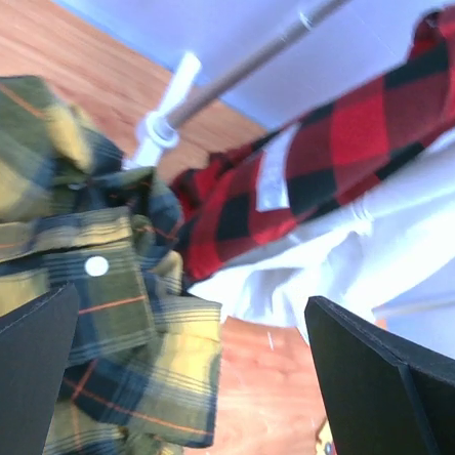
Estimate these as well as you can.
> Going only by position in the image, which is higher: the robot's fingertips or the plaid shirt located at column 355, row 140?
the plaid shirt located at column 355, row 140
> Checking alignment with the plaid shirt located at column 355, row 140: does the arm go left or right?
right
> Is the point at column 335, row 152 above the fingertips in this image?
yes
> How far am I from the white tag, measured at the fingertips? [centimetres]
18.2
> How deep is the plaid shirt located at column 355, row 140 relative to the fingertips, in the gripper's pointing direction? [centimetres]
14.3
